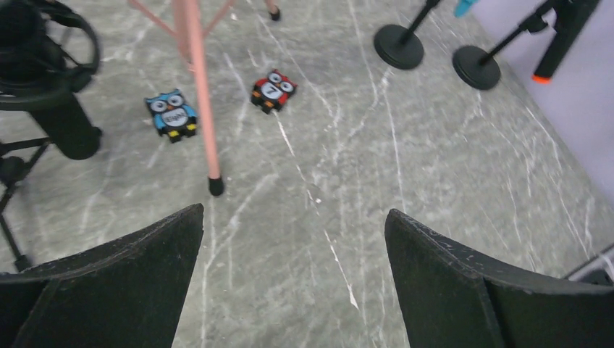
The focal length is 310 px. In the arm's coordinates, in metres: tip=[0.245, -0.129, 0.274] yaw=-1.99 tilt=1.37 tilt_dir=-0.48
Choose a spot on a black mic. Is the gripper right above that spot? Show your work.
Black mic: at (41, 83)
Going straight down, the gripper lands at: (239, 286)
Gap right in the picture: about -0.164 m
Gap up in the picture: about 0.100 m
Picture right, in the arm's axes = (cos(yaw), sin(yaw)) = (cos(-1.99), sin(-1.99)) = (-0.407, -0.913)
Picture up, in the arm's axes = (-sin(yaw), cos(yaw)) = (0.913, -0.407)
Move = gap right * picture right + gap up * picture up = -0.164 * (-0.407, -0.913) + 0.100 * (0.913, -0.407) = (0.158, 0.109) m
Target = tip + move = (0.245, -0.129) + (0.158, 0.109) = (0.403, -0.020) m
Distance to move = sqrt(0.158^2 + 0.109^2) = 0.192 m
Lined up (within 0.02 m)? 0.192 >= 0.02, so no
